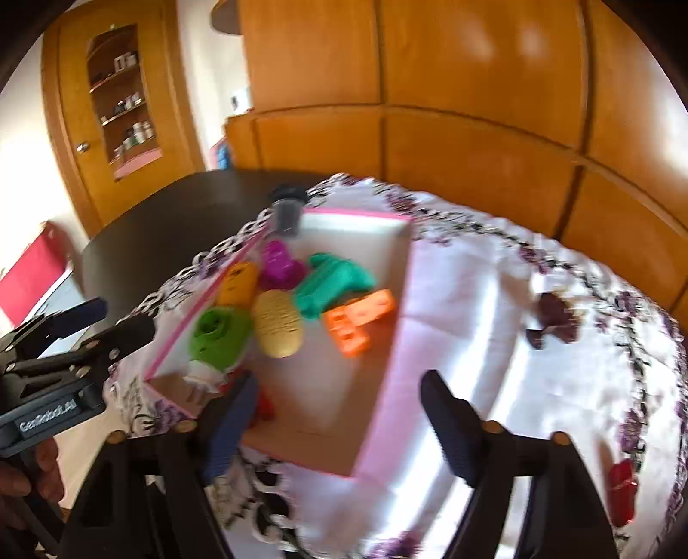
If this photo were flipped upside down, would the yellow corn toy appear below the dark jar?
No
In OpenGL-style texture coordinates with v = 0 at the bottom of the image, which has the smaller v, the dark jar or the yellow corn toy?
The yellow corn toy
